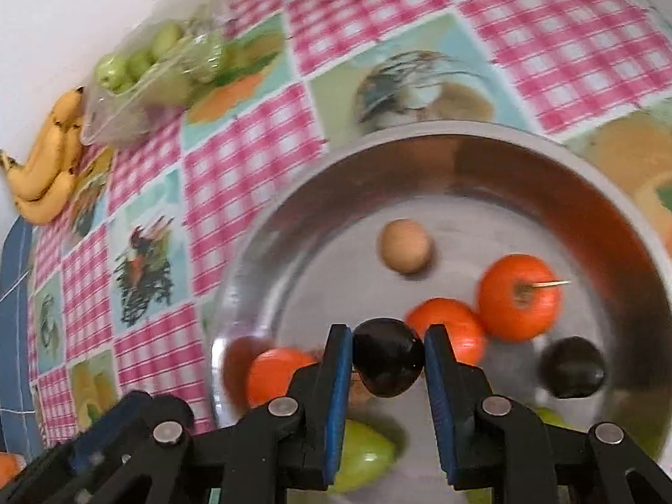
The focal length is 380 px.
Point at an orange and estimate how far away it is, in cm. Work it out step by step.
Position in the image: (468, 342)
Edges: (418, 306), (485, 346)
Apparent size = √((485 - 418)² + (346 - 306)²) = 78 px
Actual size ≈ 3.3 cm
Distance from the camera = focal length · actual size / apparent size = 380 · 3.3 / 78 = 16.1 cm
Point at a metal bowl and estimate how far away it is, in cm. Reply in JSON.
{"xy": [492, 192], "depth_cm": 18.3}
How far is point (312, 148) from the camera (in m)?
0.24
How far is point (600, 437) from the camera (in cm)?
6.4
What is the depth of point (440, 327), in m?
0.12
